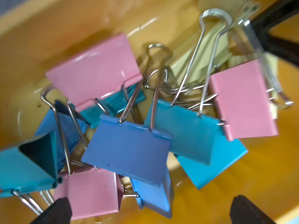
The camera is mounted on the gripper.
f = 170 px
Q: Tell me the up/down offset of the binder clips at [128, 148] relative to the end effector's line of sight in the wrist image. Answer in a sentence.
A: The binder clips at [128, 148] are 19mm up.
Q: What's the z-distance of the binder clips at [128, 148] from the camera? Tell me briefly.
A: Looks like 107mm.
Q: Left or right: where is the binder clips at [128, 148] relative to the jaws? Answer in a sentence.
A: That's left.
